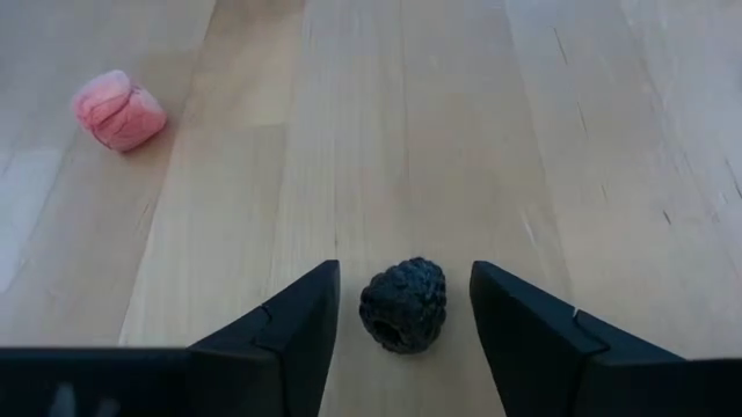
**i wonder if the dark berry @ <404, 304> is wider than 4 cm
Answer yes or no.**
no

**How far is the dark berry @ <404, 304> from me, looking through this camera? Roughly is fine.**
approximately 4 in

